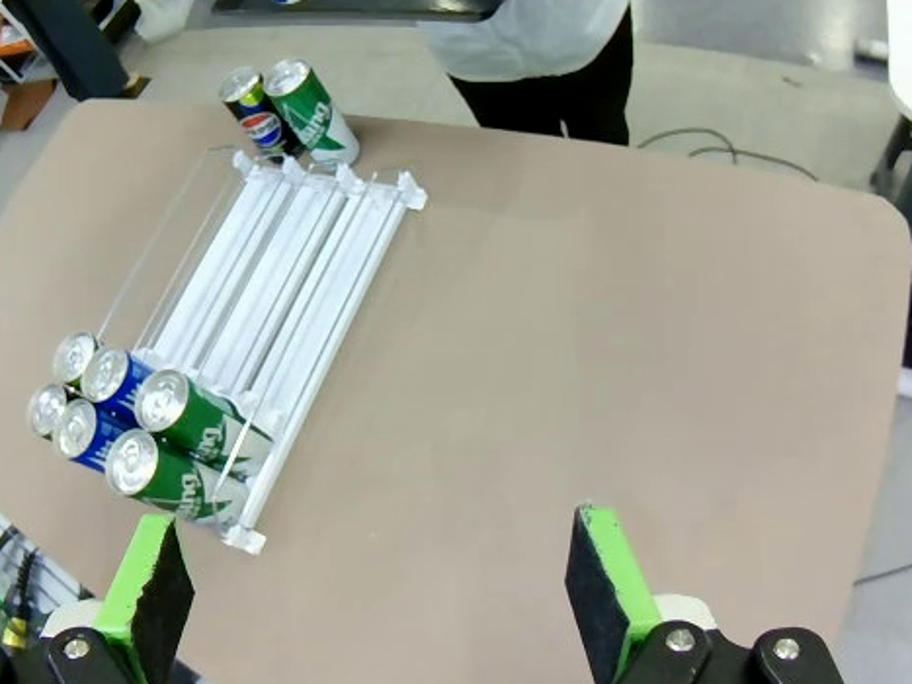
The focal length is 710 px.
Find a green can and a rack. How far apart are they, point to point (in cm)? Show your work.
Green can: pixel (299, 94), depth ≈ 66.7 cm
Rack: pixel (250, 313), depth ≈ 71.2 cm
Difference across the image ≈ 21.9 cm
Depth difference = 71.2 − 66.7 = 4.5 cm
Straight-line distance = √(difference across the image² + depth difference²) = √(21.9² + 4.5²) = 22.4 cm
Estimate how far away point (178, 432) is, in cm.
51.9
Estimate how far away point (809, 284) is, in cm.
51.7
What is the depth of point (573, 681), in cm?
45.2
